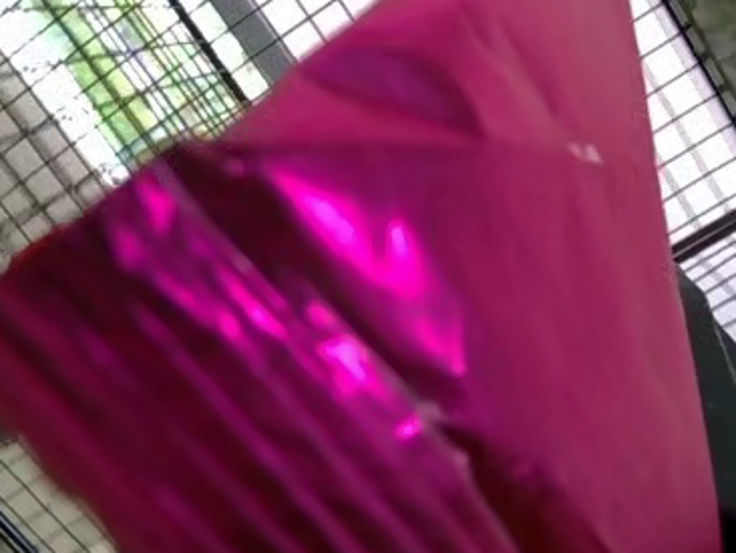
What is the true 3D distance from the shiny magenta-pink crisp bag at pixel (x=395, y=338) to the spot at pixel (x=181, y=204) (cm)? Straight line: 1.5cm.
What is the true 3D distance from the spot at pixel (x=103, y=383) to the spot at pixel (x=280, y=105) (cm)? Straight line: 2.0cm.
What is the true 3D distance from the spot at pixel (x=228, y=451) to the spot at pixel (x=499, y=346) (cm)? Straight line: 1.9cm.
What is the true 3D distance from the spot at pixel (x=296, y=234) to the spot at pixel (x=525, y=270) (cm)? Straight line: 1.8cm.
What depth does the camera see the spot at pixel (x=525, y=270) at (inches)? It's about 2.2in away.
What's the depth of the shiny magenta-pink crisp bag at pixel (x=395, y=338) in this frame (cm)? Looks like 5.0cm.
